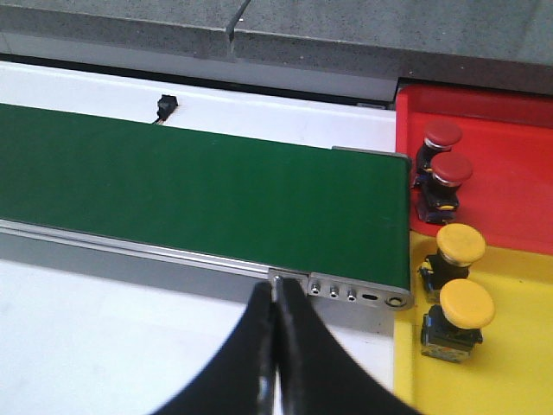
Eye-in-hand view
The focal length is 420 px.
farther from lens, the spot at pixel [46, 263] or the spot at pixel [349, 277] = the spot at pixel [46, 263]
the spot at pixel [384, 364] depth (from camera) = 351 millimetres
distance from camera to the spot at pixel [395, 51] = 515 millimetres
